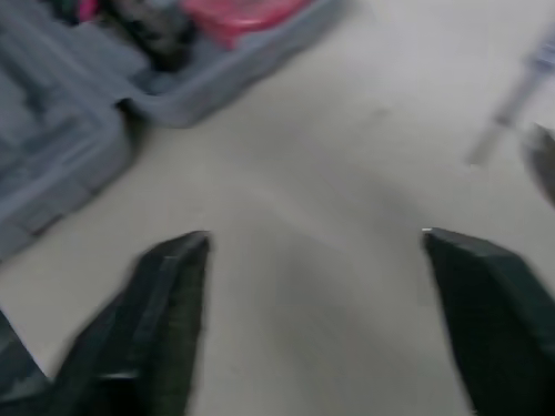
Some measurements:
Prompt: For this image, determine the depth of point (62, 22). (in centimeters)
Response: It's roughly 22.0 cm from the lens.

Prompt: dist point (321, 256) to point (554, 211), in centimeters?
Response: Estimated: 8.6 cm.

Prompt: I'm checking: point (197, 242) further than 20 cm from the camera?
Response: no

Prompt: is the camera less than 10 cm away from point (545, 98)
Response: no

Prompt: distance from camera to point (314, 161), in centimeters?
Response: 17.8 cm from the camera.

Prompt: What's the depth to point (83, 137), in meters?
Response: The depth is 0.180 m.

